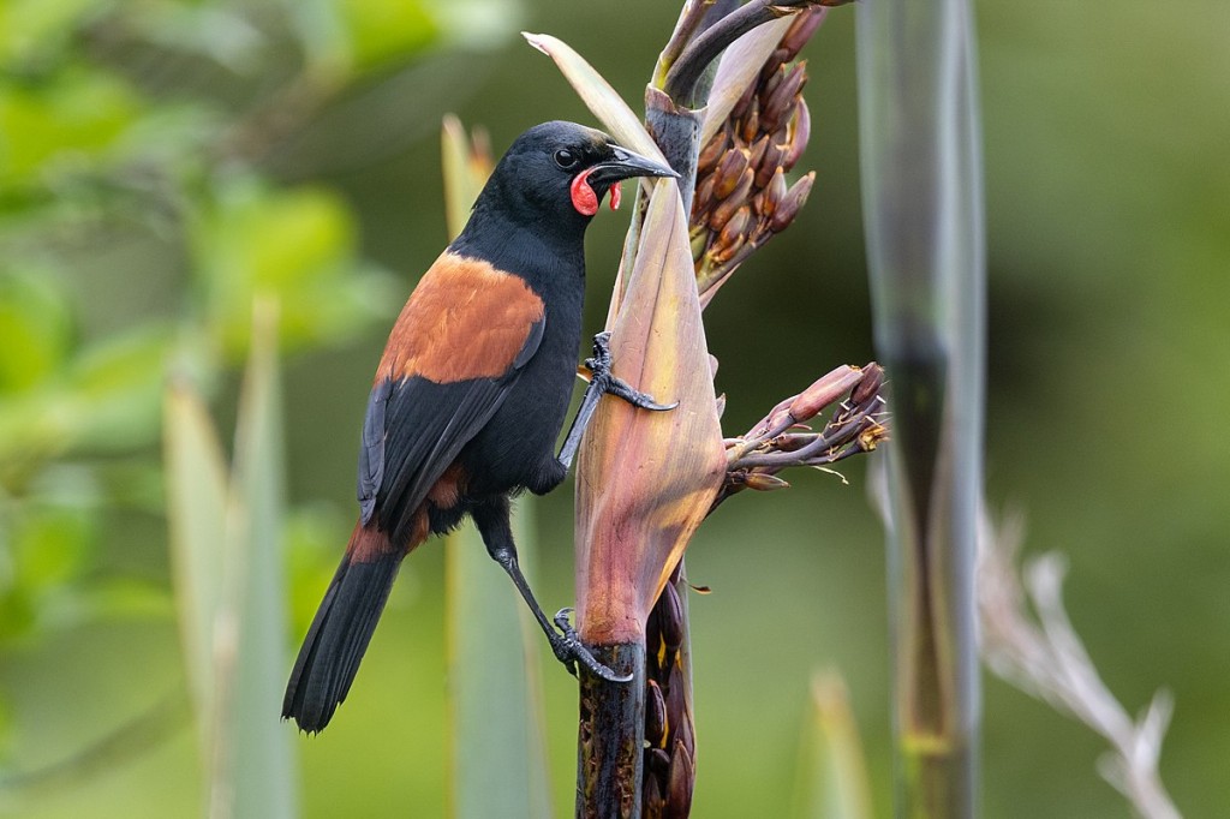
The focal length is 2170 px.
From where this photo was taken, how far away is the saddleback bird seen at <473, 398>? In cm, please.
80.8 cm
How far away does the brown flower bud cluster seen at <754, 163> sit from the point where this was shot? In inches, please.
29.2 in
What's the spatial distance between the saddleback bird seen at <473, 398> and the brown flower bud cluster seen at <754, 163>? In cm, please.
14.4 cm
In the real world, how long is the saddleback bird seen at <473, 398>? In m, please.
0.243 m
